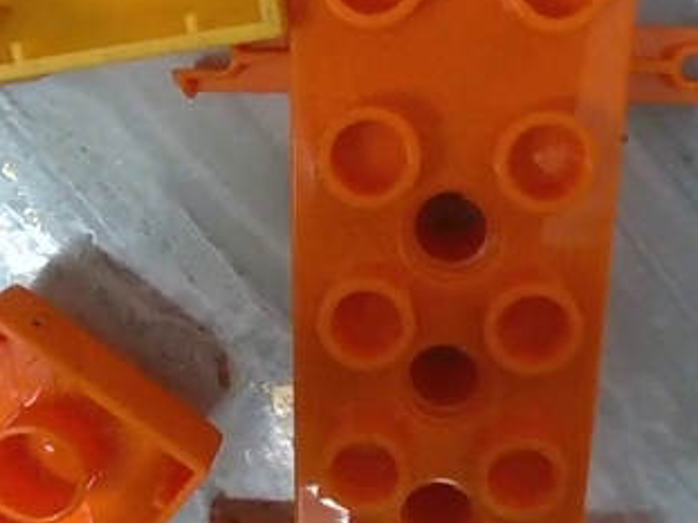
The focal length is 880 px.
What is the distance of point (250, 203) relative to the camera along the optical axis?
0.346 feet

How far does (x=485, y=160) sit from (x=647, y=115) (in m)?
0.027

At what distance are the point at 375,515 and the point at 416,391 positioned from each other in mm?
14

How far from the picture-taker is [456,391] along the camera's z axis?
0.093 metres

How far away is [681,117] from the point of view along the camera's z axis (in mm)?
99

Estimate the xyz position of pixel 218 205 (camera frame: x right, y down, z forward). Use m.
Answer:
(-0.015, -0.007, 0.106)

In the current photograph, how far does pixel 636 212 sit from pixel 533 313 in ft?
0.083

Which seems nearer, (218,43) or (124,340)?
(218,43)

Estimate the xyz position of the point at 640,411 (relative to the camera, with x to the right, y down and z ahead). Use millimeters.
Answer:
(37, 19, 109)

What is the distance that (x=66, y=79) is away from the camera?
0.103 metres

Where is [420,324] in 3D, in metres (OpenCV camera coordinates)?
(0.007, 0.006, 0.089)

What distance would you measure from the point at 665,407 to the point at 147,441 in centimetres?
6.5

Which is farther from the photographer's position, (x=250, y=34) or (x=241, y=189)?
(x=241, y=189)

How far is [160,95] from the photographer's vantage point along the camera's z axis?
0.103m

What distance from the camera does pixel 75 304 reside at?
111mm

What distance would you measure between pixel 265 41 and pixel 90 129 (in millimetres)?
25

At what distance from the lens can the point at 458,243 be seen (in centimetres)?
9.0

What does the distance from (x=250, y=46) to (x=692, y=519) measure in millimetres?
82

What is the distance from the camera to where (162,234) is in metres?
0.107

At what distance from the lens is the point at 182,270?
108 millimetres
